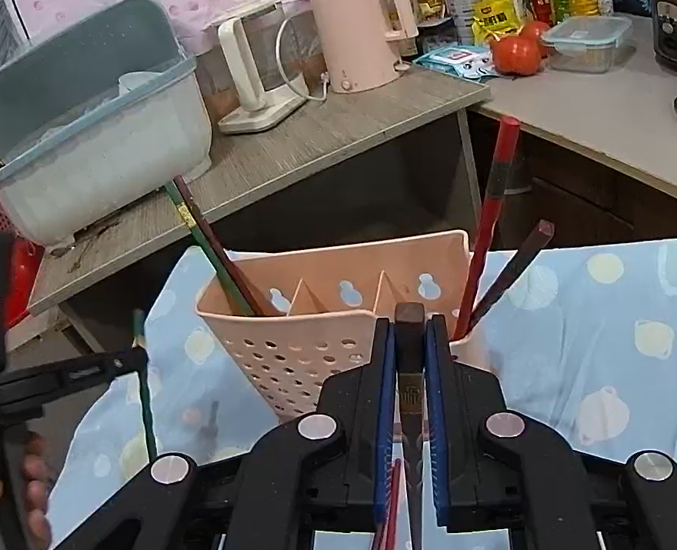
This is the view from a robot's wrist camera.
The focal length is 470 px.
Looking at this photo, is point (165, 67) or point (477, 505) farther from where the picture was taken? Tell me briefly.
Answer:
Point (165, 67), by depth.
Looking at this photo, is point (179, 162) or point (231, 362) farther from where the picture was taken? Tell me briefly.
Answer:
Point (179, 162), by depth.
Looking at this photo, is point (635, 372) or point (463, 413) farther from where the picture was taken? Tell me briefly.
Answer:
Point (635, 372), by depth.
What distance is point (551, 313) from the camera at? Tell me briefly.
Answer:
14.9 in.
